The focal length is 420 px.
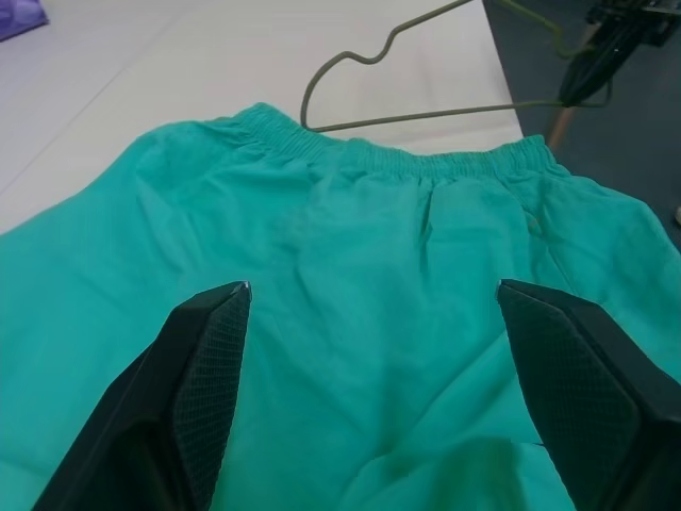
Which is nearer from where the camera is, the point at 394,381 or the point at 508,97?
the point at 394,381

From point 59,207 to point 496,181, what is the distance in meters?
0.266

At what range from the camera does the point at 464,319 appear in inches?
7.69

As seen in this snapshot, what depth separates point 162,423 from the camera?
59 mm

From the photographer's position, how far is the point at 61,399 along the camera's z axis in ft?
0.597

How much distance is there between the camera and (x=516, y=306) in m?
0.095

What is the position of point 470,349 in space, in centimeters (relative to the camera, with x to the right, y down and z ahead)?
(5.7, 4.0, 18.5)

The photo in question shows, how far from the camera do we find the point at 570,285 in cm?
21.1

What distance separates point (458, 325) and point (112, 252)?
18.4 cm

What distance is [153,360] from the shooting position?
6.8cm

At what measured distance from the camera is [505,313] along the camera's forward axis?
0.334 ft

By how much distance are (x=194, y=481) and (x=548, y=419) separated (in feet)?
0.214

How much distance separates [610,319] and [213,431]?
73 millimetres

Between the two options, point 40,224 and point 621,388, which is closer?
point 621,388

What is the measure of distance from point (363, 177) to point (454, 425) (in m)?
0.158

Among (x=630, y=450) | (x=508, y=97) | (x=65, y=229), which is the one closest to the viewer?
(x=630, y=450)

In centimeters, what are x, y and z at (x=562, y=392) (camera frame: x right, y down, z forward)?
(4.0, 2.4, 7.6)

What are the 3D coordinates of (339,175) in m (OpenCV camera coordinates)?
(-0.001, -0.053, 0.265)

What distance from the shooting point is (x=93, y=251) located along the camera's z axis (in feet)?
0.743

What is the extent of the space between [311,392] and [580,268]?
150mm

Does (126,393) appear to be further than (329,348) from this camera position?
No

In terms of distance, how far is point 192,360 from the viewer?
6.7 cm

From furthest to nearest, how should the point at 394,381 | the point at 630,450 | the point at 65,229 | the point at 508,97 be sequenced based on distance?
the point at 508,97, the point at 65,229, the point at 394,381, the point at 630,450
